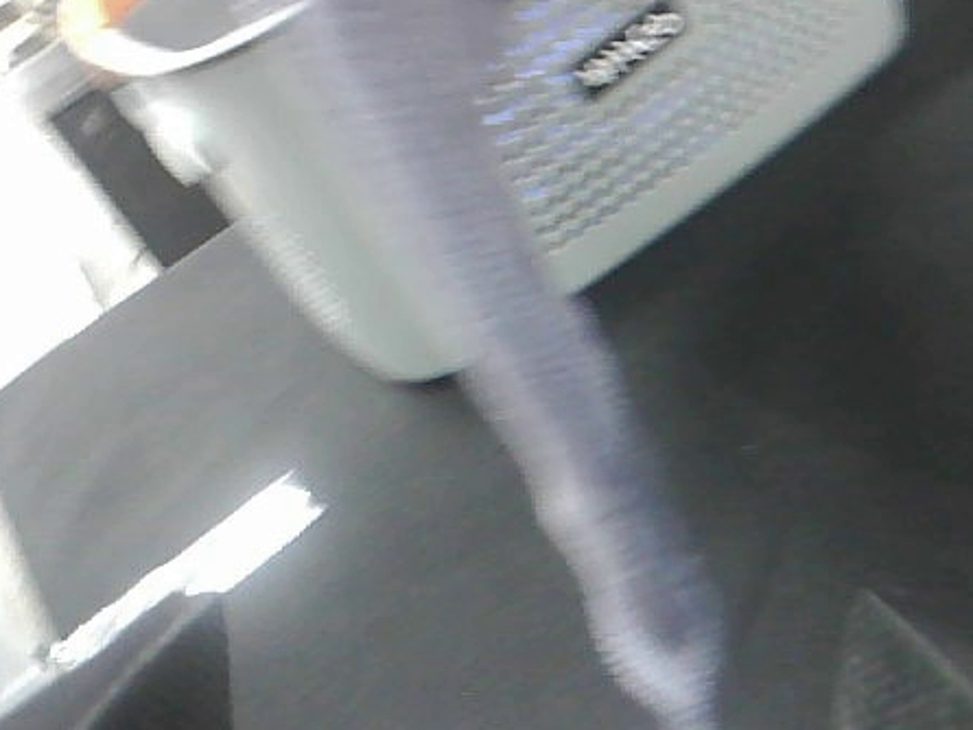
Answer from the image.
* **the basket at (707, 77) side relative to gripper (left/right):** Right
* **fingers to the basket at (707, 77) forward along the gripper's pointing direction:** 39 cm
